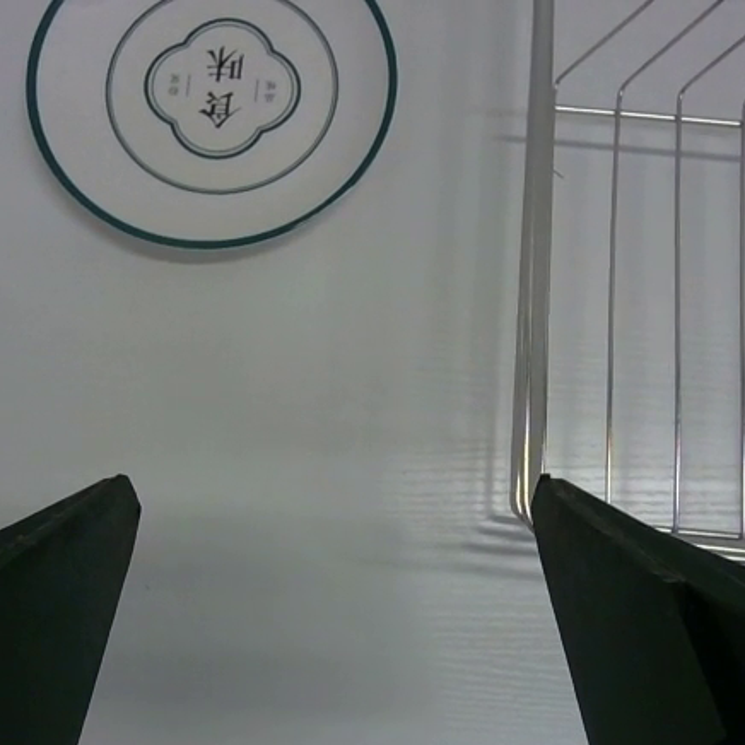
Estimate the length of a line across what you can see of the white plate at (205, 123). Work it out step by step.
Real size ≈ 17.8 cm
Opposite edges: (31, 124), (388, 124)
Size in the image = 388 - 31 = 357 px
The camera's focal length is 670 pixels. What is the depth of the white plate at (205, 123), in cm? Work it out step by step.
Depth = focal length · real size / size in the image = 670 · 17.8 / 357 = 33.4 cm
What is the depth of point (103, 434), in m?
0.310
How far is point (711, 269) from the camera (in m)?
0.328
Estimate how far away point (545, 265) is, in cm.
32.8
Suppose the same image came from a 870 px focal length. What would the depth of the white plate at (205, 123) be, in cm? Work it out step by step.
Depth = focal length · real size / size in the image = 870 · 17.8 / 357 = 43.4 cm
